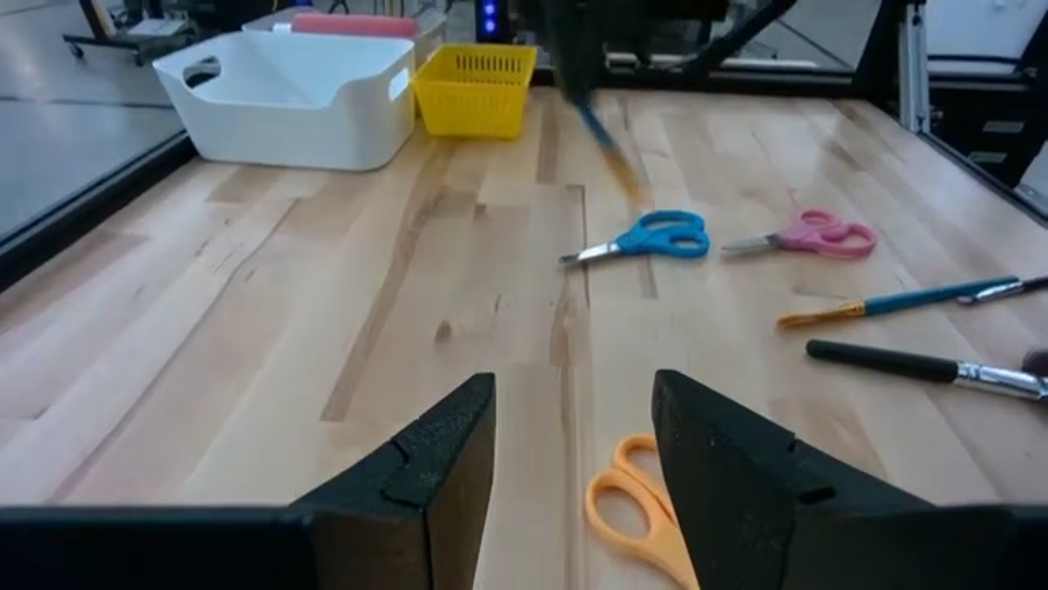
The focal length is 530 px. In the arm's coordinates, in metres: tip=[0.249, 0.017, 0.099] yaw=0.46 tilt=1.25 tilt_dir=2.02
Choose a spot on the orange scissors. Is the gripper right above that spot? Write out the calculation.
Orange scissors: pixel (660, 548)
Spot straight below the gripper: below the picture
Error right in the picture ≈ 0.041 m
Error up in the picture ≈ 0.024 m
Picture right, in the arm's axes = (cos(yaw), sin(yaw)) = (cos(0.46), sin(0.46)) = (0.896, 0.444)
Picture up, in the arm's axes = (-sin(yaw), cos(yaw)) = (-0.444, 0.896)
Move = error right × picture right + error up × picture up = 0.041 × (0.896, 0.444) + 0.024 × (-0.444, 0.896) = (0.026, 0.040) m
New position = tip + move = (0.249, 0.017) + (0.026, 0.040) = (0.275, 0.057) m
Distance to move = √(0.026² + 0.040²) = 0.048 m
Lined up (within 0.02 m)? 0.048 ≥ 0.02, so no
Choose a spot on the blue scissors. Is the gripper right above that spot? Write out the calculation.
Blue scissors: pixel (678, 240)
Spot straight below the gripper: below the picture
Error right in the picture ≈ 0.102 m
Error up in the picture ≈ 0.261 m
Picture right, in the arm's axes = (cos(yaw), sin(yaw)) = (cos(0.46), sin(0.46)) = (0.896, 0.444)
Picture up, in the arm's axes = (-sin(yaw), cos(yaw)) = (-0.444, 0.896)
Move = error right × picture right + error up × picture up = 0.102 × (0.896, 0.444) + 0.261 × (-0.444, 0.896) = (-0.024, 0.279) m
New position = tip + move = (0.249, 0.017) + (-0.024, 0.279) = (0.225, 0.296) m
Distance to move = √((-0.024)² + 0.279²) = 0.280 m
Lined up (within 0.02 m)? 0.280 ≥ 0.02, so no
